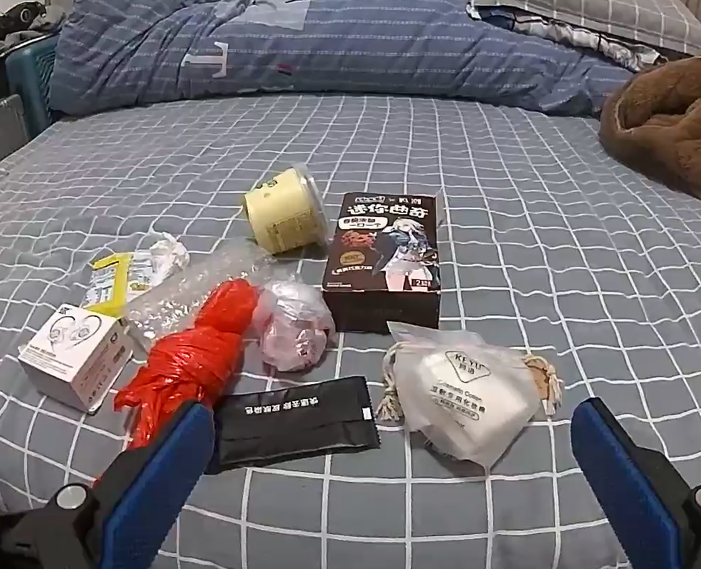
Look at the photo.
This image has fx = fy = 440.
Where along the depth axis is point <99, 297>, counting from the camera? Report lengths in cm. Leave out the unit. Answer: 37.2
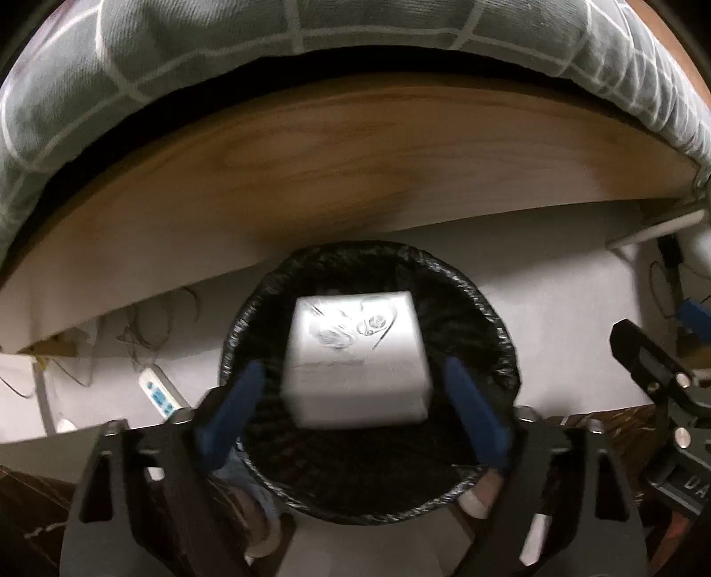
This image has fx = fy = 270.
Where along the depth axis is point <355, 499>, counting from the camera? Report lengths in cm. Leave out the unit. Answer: 21.8
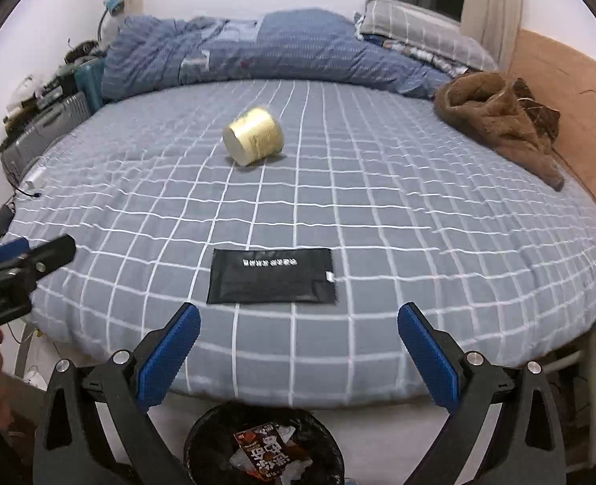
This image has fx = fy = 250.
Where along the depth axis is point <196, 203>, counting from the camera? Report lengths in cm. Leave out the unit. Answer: 30.2
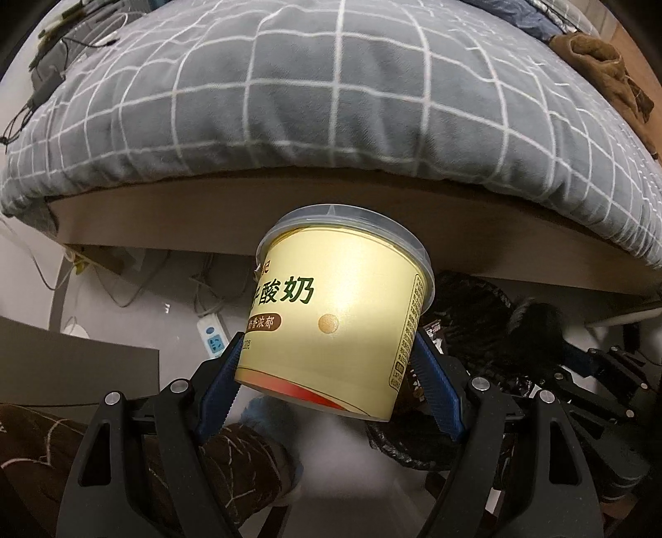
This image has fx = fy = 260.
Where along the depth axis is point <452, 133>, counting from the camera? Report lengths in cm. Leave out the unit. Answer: 10.6
